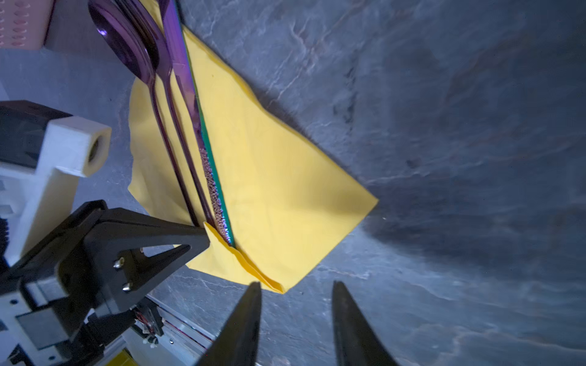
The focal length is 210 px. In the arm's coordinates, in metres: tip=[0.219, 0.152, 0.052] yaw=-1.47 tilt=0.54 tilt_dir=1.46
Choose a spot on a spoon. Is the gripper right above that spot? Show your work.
Spoon: at (117, 31)
Spot straight below the gripper: (326, 243)
Offset right in the image ≈ -0.156 m
Offset up in the image ≈ 0.119 m
Image right, in the arm's axes = (cos(yaw), sin(yaw)) = (cos(-1.47), sin(-1.47)) = (0.101, -0.995)
Image up, in the arm's axes = (-sin(yaw), cos(yaw)) = (0.995, 0.101)
Move = offset right × image right + offset up × image up = -0.156 × (0.101, -0.995) + 0.119 × (0.995, 0.101) = (0.103, 0.167) m
Target = tip + move = (0.219, 0.152) + (0.103, 0.167) = (0.322, 0.319) m
Distance to move = √(0.103² + 0.167²) = 0.196 m
Lined up (within 0.02 m)? 0.196 ≥ 0.02, so no
